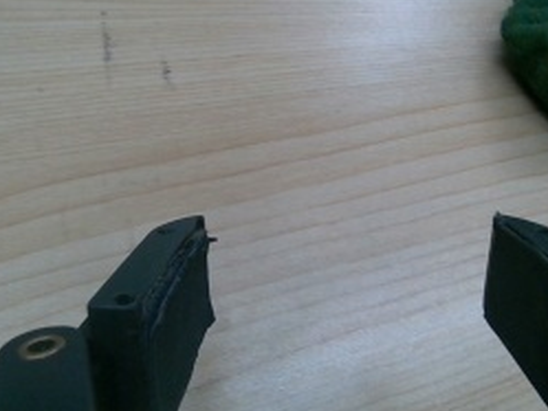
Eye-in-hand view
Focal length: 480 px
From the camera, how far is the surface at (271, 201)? That's 6.4 inches.
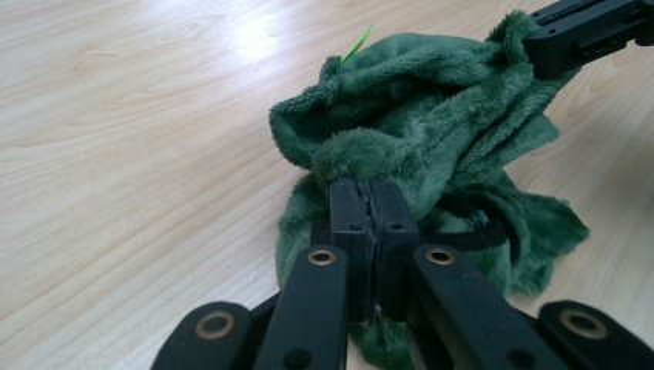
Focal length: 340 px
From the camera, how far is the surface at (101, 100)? That's 9.4 inches.
